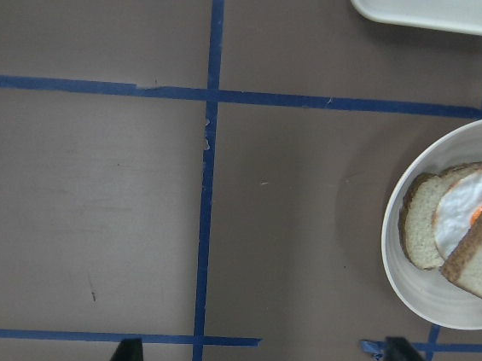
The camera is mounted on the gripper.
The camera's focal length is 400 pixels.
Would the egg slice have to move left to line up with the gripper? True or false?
True.
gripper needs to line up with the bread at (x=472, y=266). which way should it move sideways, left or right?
Right.
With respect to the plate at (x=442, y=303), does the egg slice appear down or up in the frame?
Up.
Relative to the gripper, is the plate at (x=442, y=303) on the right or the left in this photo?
Right.
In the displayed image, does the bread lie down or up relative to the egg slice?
Down.
